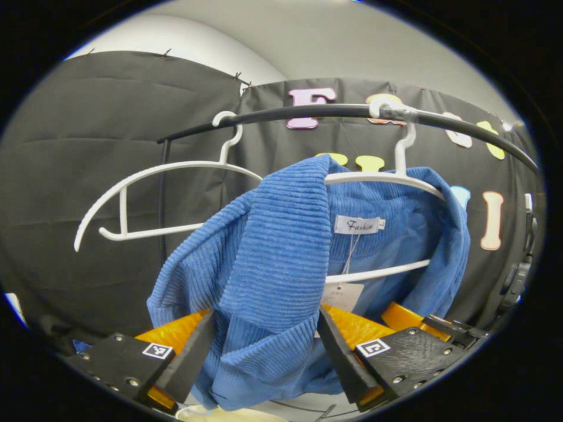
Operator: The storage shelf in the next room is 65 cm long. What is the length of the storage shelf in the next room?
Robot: 65 cm.
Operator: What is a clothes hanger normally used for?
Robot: It is normally used for hanging garments so that they keep their shape and remain free of creases.
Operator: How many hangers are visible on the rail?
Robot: Two hangers.
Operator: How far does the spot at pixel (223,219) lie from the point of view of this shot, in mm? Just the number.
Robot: 121
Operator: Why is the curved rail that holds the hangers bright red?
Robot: The rail is black, not red.
